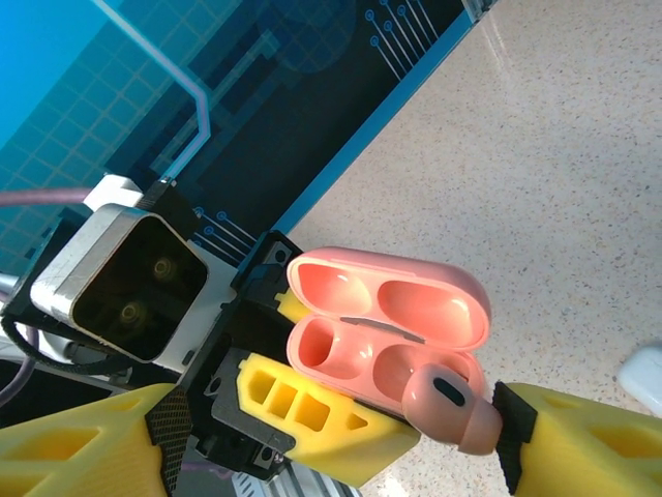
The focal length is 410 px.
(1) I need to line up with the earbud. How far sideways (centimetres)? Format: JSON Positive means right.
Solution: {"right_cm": 2.2}
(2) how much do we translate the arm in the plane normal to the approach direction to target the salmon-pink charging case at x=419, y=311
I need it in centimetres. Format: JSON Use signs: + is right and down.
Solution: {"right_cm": 2.0, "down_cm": -1.4}
